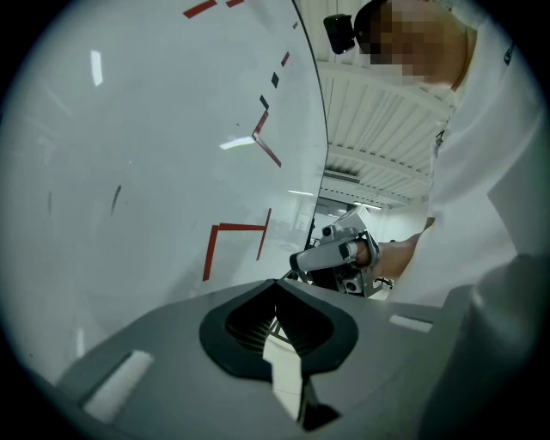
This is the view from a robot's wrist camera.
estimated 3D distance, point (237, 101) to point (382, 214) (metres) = 6.143
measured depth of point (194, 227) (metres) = 0.132
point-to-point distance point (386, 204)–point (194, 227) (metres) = 6.239
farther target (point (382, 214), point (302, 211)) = point (382, 214)
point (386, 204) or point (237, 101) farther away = point (386, 204)
